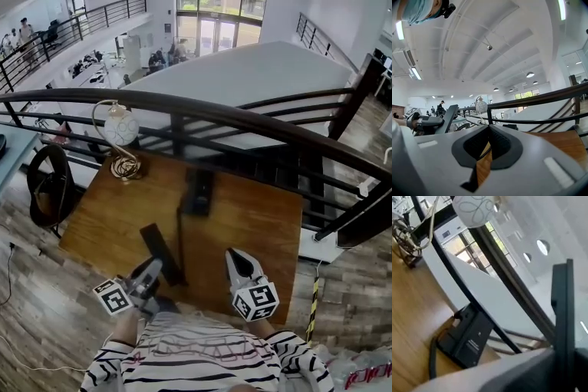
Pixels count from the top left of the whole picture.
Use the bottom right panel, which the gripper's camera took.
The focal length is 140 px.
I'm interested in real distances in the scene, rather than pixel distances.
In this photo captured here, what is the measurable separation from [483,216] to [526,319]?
7.069 ft

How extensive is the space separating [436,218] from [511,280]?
0.491 m

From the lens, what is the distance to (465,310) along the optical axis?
1.774ft

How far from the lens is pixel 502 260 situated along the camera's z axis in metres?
0.680

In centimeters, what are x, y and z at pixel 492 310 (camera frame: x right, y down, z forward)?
(3.1, 25.4, 232.4)

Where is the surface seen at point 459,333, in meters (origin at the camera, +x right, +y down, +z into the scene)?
(-0.097, 0.121, 0.473)

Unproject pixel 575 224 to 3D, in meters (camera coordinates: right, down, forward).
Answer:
(2.666, -2.416, 3.733)

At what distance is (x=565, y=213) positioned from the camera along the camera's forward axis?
12.541 feet

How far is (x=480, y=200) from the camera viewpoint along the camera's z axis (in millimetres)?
416

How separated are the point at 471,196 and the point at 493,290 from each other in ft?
6.282

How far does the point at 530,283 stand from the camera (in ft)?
26.021

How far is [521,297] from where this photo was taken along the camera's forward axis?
701 mm

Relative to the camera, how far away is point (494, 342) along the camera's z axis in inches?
94.68

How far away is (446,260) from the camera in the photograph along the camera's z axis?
2.391 ft

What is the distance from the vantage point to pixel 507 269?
683 mm
